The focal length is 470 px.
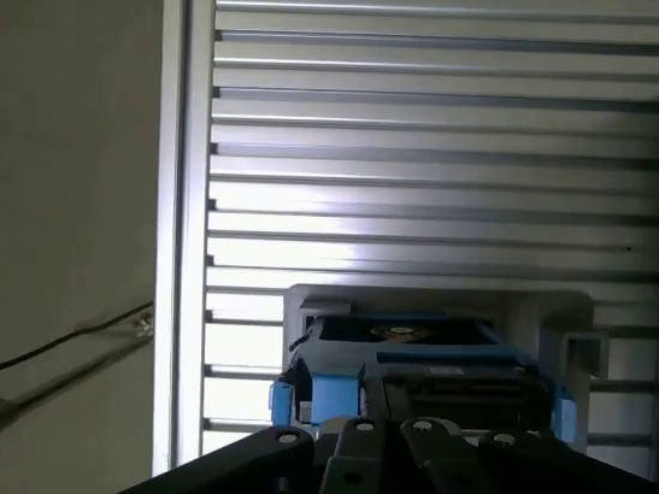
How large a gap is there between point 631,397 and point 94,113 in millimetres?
1234

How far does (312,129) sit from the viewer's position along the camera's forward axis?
33.4 centimetres

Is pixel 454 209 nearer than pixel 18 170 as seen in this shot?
Yes

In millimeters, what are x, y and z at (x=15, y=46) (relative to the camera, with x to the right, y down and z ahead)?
(-775, -495, 1185)

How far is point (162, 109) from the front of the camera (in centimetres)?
33.9

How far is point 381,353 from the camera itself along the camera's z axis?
0.212 meters

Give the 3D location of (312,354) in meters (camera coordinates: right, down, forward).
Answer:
(-0.007, 0.047, 0.206)

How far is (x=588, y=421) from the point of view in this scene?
32.6cm

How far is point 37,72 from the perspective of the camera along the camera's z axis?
118.0 cm

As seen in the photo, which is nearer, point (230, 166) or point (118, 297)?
point (230, 166)

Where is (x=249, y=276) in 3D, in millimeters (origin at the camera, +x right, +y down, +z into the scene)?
(-57, 21, 340)

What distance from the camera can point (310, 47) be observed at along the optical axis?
0.333 metres

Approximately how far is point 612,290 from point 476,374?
7.66 inches

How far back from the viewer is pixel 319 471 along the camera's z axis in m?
0.097

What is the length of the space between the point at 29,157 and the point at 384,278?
1.177m

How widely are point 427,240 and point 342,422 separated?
0.755 feet

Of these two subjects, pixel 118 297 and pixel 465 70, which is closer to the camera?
pixel 465 70

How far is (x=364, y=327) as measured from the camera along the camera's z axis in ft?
0.900

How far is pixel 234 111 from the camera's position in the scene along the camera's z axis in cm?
33.8

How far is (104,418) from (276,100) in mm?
1126

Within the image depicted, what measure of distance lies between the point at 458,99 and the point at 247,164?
155mm
